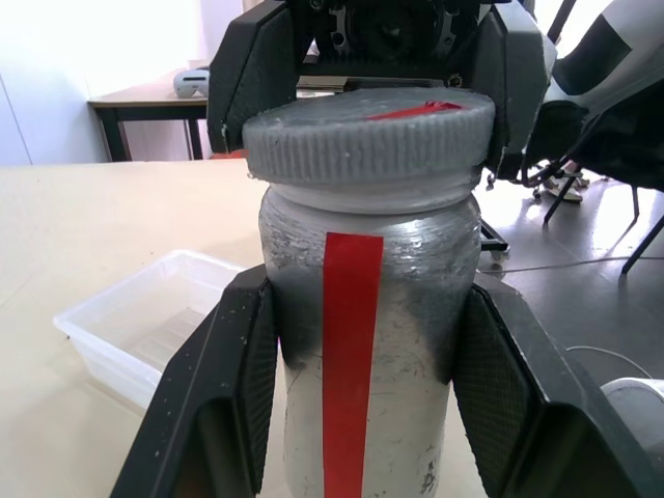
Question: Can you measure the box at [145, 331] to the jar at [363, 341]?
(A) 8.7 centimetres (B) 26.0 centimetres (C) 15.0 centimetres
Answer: (B) 26.0 centimetres

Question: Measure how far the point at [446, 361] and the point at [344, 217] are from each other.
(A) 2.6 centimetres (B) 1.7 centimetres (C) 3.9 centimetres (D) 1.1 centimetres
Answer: (C) 3.9 centimetres

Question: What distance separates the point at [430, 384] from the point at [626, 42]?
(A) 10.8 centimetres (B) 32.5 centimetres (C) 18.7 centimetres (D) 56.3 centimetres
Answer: (B) 32.5 centimetres

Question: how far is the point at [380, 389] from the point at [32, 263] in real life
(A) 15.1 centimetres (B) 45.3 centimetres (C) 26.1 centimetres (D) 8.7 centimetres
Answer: (B) 45.3 centimetres

